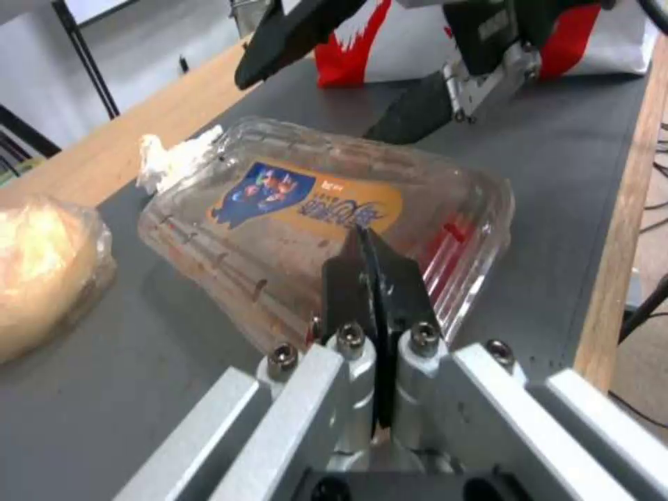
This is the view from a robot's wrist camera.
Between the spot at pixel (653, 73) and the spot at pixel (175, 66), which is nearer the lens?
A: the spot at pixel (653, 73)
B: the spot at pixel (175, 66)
A: the spot at pixel (653, 73)
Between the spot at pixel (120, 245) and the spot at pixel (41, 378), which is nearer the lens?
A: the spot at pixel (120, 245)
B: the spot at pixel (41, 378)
B: the spot at pixel (41, 378)
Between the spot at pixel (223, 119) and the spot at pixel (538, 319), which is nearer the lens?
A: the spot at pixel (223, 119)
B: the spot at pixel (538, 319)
B: the spot at pixel (538, 319)
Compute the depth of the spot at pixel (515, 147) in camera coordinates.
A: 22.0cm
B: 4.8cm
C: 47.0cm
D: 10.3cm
A: 22.0cm
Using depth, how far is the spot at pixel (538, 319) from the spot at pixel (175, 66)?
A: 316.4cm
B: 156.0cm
A: 316.4cm
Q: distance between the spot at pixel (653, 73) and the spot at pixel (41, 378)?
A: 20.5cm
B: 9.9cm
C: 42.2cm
C: 42.2cm
